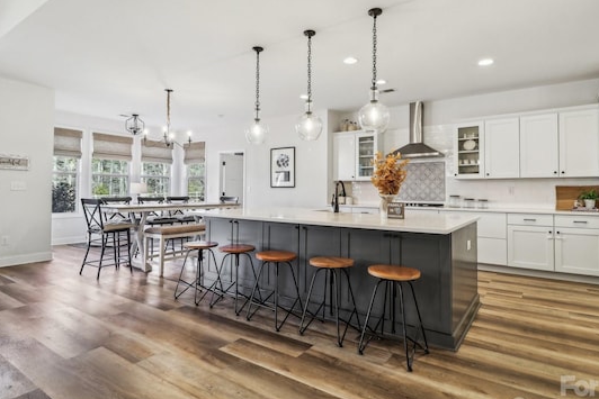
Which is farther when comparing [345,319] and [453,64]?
[453,64]

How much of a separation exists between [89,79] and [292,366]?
4886mm

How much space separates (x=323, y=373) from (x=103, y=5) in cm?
335

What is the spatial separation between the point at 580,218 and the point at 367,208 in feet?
9.31

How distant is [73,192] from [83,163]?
2.15 ft

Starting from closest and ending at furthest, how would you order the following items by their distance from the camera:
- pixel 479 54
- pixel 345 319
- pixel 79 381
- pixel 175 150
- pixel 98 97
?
pixel 79 381 < pixel 345 319 < pixel 479 54 < pixel 98 97 < pixel 175 150

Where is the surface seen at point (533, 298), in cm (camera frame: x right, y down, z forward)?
(249, 105, 348)

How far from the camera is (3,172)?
16.9 ft

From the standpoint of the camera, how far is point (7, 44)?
12.7ft

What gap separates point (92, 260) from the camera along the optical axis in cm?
566

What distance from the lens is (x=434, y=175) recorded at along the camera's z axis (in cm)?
555

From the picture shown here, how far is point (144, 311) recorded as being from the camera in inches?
127

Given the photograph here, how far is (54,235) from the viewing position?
7.18 meters

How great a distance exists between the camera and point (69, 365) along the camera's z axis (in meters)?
2.25

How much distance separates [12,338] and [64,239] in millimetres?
5365

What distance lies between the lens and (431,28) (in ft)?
10.3

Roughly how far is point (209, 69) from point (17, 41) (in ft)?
6.42

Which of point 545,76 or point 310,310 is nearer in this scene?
point 310,310

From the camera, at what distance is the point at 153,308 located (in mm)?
3322

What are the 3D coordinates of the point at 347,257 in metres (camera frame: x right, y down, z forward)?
(0.41, 0.50, 2.86)

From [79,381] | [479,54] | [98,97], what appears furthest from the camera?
[98,97]

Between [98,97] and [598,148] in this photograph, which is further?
[98,97]

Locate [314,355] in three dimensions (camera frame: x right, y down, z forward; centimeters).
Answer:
(11, 108, 233)
